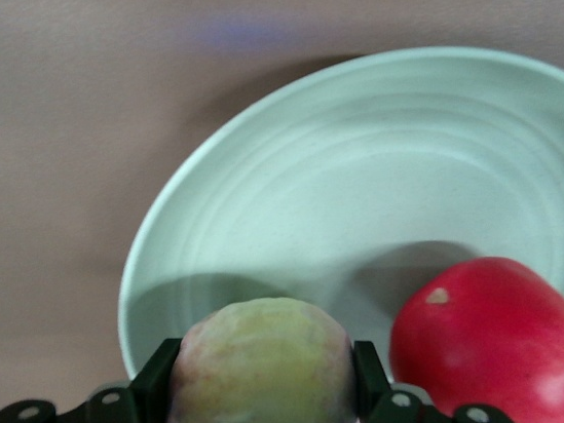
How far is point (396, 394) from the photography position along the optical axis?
111 millimetres

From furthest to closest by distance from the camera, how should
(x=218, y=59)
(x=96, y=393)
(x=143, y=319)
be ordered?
1. (x=143, y=319)
2. (x=218, y=59)
3. (x=96, y=393)

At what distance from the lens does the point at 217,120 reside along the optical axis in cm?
15.6

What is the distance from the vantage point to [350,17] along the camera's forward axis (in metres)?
0.143

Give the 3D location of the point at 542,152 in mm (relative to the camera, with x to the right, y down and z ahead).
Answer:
(109, -25, 160)

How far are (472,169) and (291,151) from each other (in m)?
0.078

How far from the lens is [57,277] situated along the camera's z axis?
0.181 metres

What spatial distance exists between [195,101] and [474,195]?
124 millimetres

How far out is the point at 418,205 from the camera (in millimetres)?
172

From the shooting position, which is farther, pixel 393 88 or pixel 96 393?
pixel 393 88

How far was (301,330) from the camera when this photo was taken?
0.145m

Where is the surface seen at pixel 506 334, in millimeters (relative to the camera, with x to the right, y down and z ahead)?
(76, 42, 130)

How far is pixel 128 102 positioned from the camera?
151 mm

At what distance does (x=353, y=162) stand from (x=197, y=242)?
7.3 cm

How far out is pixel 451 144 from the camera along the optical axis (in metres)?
0.161

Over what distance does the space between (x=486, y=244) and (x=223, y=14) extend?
0.491 ft

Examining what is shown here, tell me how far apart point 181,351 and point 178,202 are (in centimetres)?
5.5

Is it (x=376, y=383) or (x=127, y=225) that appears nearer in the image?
(x=376, y=383)

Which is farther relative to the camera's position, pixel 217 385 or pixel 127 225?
pixel 127 225

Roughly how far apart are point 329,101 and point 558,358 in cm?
11.7

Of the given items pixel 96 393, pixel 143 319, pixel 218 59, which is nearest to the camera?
pixel 96 393

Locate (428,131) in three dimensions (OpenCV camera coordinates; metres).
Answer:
(0.059, -0.032, 0.158)

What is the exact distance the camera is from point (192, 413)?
12.8cm
